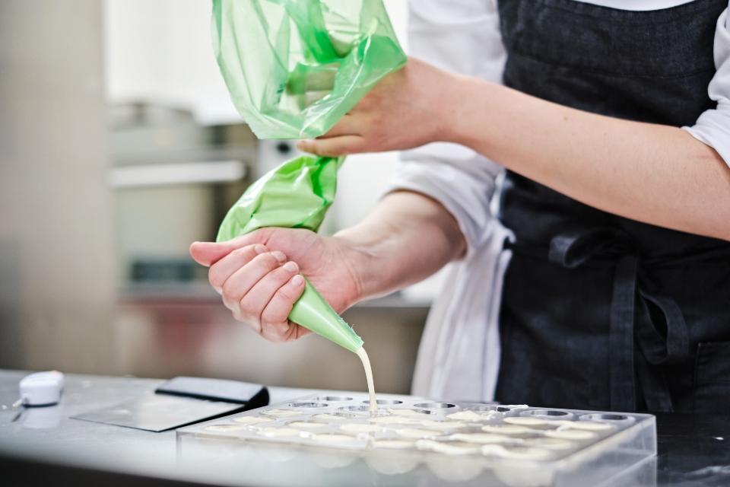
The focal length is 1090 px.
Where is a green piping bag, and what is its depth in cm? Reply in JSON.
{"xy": [295, 210], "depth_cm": 84.4}
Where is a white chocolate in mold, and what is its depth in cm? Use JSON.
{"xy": [449, 447], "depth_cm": 61.7}
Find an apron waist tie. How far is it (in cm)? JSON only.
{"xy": [626, 316], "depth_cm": 89.7}
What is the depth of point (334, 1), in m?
0.81
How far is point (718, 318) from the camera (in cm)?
87.9
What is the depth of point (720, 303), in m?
0.88
